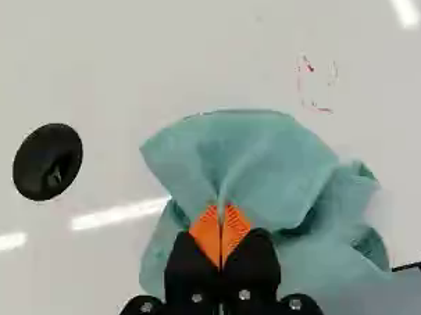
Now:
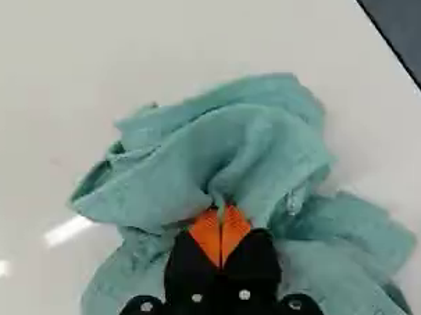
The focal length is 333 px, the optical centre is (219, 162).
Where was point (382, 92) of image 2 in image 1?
out of view
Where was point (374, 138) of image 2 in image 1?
out of view
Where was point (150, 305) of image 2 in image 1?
on the gripper
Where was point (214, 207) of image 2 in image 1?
moved
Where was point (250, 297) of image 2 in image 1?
on the gripper
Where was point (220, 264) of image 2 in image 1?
on the gripper
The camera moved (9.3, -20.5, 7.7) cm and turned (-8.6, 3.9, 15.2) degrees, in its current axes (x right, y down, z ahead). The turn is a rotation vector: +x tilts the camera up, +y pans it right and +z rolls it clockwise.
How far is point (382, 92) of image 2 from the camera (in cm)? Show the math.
In image 1: out of view, so can't triangulate
Depth ≈ 20.5 cm
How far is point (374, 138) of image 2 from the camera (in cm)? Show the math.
In image 1: out of view, so can't triangulate
Depth ≈ 20.2 cm
